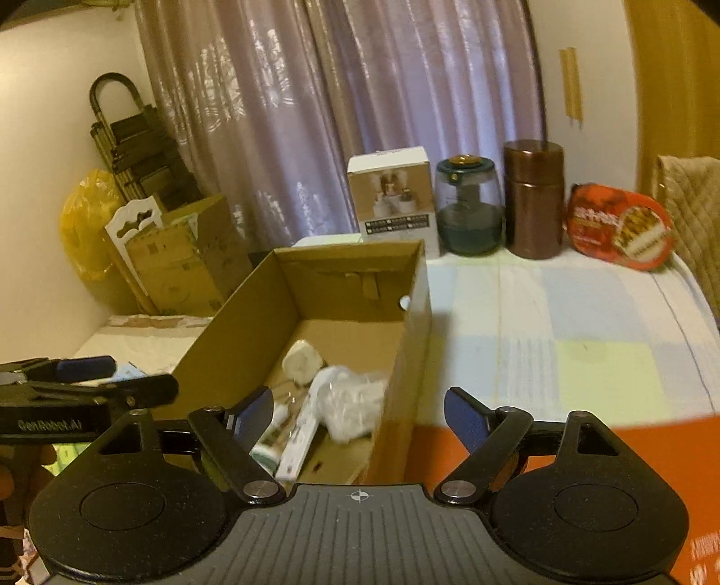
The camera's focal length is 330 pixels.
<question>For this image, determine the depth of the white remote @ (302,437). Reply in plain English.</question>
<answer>From the look of it, the white remote @ (302,437) is 33.8 centimeters from the camera.</answer>
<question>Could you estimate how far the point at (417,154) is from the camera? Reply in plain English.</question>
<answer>The point at (417,154) sits 51.8 centimeters from the camera.</answer>
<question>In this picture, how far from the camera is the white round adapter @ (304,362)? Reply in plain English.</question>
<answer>The white round adapter @ (304,362) appears at a camera distance of 41.4 centimeters.</answer>
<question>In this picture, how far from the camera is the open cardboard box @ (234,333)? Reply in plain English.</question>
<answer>The distance between the camera and the open cardboard box @ (234,333) comes out to 39.1 centimeters.</answer>
